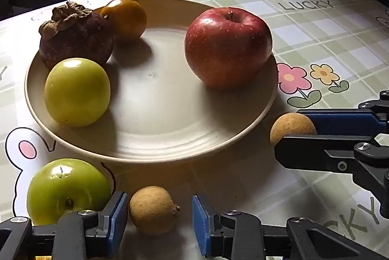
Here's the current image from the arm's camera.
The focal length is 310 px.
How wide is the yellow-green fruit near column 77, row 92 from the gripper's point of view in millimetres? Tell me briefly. I'd say 45mm.
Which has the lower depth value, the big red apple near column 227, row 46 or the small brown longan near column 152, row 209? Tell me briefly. That's the small brown longan.
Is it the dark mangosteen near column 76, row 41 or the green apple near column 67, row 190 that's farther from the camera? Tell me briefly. The dark mangosteen, by depth.
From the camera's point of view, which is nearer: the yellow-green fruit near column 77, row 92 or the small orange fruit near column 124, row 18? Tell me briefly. It looks like the yellow-green fruit is nearer.
